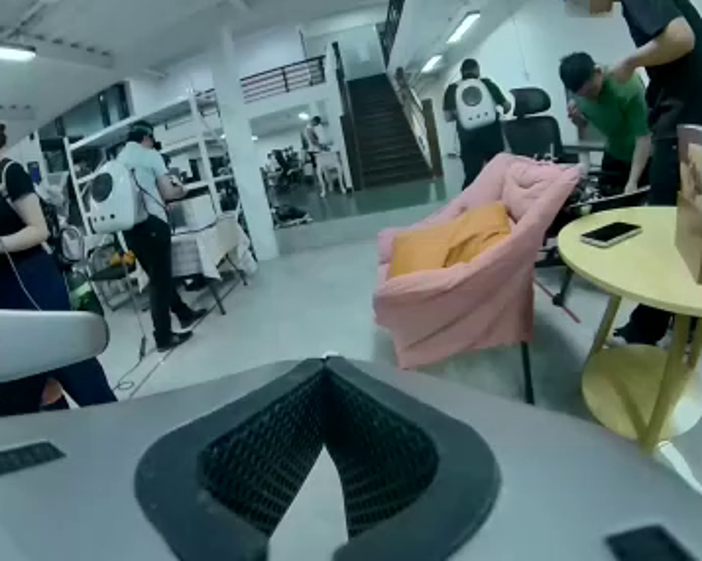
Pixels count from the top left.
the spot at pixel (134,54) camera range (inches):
88.7
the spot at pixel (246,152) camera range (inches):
107.9
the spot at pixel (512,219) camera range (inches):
41.5
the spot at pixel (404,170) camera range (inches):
189.4
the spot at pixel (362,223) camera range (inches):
122.8
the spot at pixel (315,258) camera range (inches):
116.9
